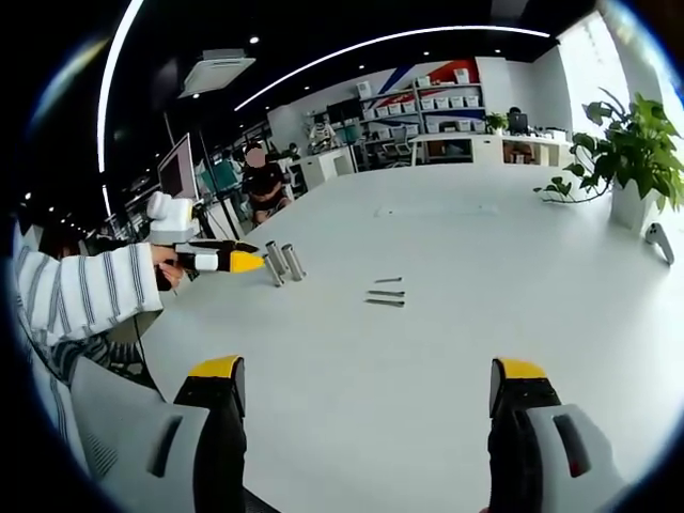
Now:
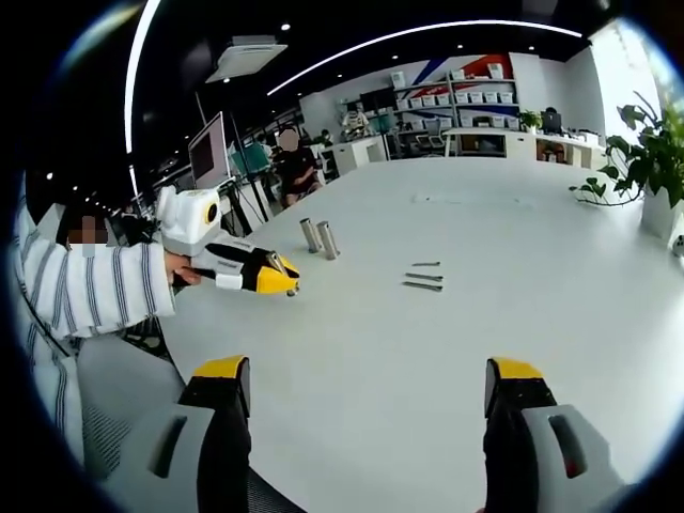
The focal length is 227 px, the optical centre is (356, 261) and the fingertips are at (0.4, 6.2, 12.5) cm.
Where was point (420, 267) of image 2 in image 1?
[383, 284]
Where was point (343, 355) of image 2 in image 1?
[311, 373]
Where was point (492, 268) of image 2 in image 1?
[454, 279]
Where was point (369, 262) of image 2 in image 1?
[333, 281]
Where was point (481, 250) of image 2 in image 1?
[444, 261]
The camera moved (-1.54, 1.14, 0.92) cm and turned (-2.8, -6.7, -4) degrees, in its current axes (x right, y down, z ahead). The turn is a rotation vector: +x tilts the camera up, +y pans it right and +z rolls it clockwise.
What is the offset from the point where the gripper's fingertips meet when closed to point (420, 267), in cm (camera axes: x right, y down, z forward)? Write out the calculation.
Same point in image 1: (383, 284)
Lens distortion: too large to triangulate
Depth ≈ 31.2 cm
Right of the camera ≈ 9.0 cm
Down from the camera ≈ 0.9 cm
Offset = (right, down, depth) - fingertips = (9.0, 0.9, 31.2) - (0.4, 6.2, 12.5) = (8.6, -5.3, 18.7) cm
Would closing now pinch that exact spot? no
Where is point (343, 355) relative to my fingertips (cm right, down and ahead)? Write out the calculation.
Same point in image 1: (311, 373)
Lens distortion: too large to triangulate
Depth ≈ 22.1 cm
Right of the camera ≈ -1.4 cm
Down from the camera ≈ 9.7 cm
Offset = (right, down, depth) - fingertips = (-1.4, 9.7, 22.1) - (0.4, 6.2, 12.5) = (-1.8, 3.5, 9.6) cm
Would closing now pinch that exact spot? no
